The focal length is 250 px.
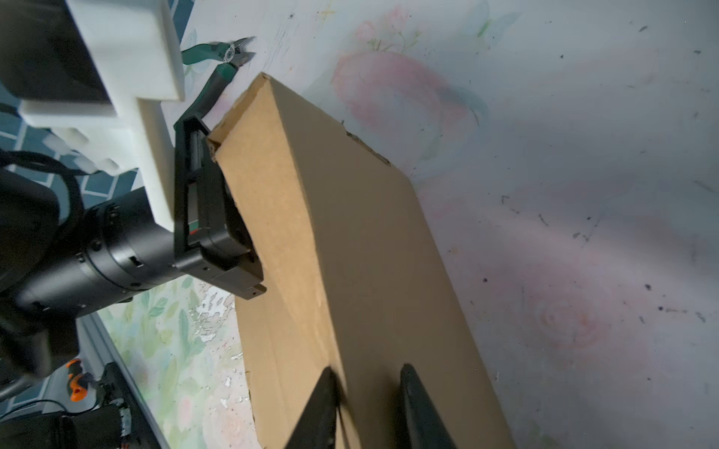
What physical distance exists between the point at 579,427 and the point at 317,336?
0.670ft

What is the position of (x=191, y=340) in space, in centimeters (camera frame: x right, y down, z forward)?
(-25.0, 14.1, 36.3)

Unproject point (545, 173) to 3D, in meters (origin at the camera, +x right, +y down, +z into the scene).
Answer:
(0.139, -0.045, 0.196)

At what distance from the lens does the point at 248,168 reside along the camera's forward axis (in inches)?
4.28

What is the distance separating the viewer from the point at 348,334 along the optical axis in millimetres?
87

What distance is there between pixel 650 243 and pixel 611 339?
0.07m

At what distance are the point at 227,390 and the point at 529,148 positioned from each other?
412 millimetres

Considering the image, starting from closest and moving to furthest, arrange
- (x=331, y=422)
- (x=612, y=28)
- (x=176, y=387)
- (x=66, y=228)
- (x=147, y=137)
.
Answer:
(x=331, y=422) < (x=147, y=137) < (x=66, y=228) < (x=612, y=28) < (x=176, y=387)

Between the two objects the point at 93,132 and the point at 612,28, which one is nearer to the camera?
the point at 93,132

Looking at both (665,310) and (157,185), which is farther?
(665,310)

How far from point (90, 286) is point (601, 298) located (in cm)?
31.9

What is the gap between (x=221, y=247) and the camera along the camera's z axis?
0.12 meters

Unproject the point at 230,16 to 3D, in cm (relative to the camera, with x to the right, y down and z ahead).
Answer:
(-21.6, -32.7, 40.5)

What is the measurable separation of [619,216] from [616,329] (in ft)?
0.24

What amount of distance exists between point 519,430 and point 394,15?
374 millimetres

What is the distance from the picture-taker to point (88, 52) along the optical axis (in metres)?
0.08

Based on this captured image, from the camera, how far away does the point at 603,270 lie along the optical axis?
0.18 m

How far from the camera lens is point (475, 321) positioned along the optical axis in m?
0.21

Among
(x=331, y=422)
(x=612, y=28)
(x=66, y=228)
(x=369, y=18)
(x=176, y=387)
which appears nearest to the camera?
(x=331, y=422)

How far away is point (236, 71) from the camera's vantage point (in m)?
0.38

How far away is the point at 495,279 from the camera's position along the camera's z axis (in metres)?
0.20

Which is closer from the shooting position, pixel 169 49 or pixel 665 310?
pixel 169 49
